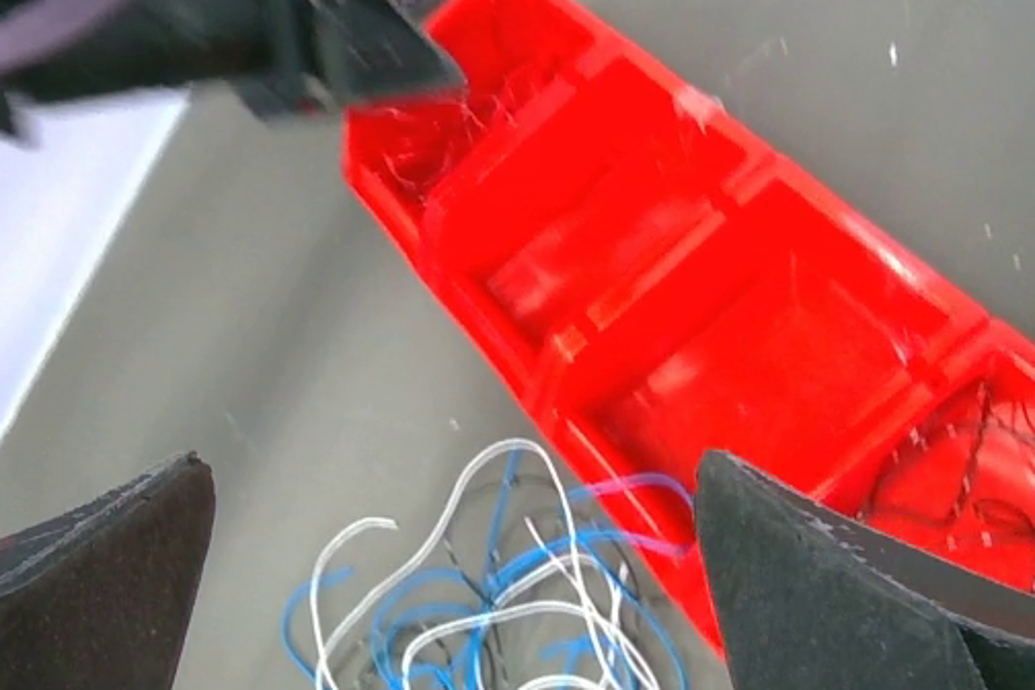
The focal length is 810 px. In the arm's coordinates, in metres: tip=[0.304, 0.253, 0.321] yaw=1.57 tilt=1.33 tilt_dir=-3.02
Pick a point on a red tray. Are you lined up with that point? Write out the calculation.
Red tray: at (666, 288)
Where the gripper would land if it went straight down: (717, 629)
Error right in the image ≈ 0.006 m (measured parallel to the ground, though from here the point appears left of the landing spot)
Error up in the image ≈ 0.153 m
Image right, in the arm's axes = (cos(yaw), sin(yaw)) = (cos(1.57), sin(1.57)) = (0.001, 1.000)
Image up, in the arm's axes = (-sin(yaw), cos(yaw)) = (-1.000, 0.001)
Move = error right · image right + error up · image up = 0.006 · (0.001, 1.000) + 0.153 · (-1.000, 0.001) = (-0.153, 0.006) m
New position = tip + move = (0.304, 0.253) + (-0.153, 0.006) = (0.151, 0.259) m
Length of the move = √((-0.153)² + 0.006²) = 0.153 m
Lined up (within 0.02 m)? 0.153 ≥ 0.02, so no
